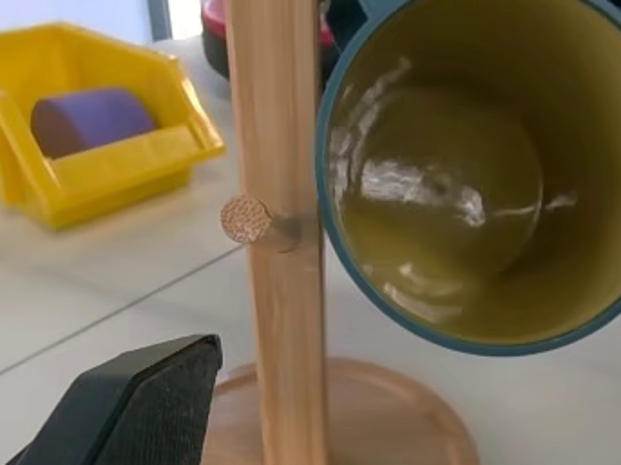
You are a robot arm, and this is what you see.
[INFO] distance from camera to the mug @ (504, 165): 18.8 cm
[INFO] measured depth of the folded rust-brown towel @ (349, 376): not visible
